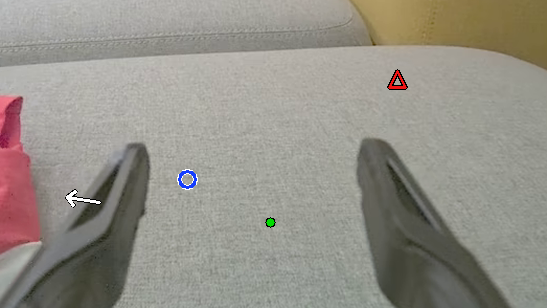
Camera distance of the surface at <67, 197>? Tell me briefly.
Somewhere near 26.4 centimeters.
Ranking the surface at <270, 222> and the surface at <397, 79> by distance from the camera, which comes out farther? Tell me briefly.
The surface at <397, 79>.
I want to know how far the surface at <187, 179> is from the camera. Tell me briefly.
Around 28.2 centimeters.
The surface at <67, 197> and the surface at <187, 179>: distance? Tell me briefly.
Just about 6.3 centimeters.
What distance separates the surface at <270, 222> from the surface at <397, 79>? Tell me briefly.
Roughly 20.2 centimeters in a straight line.
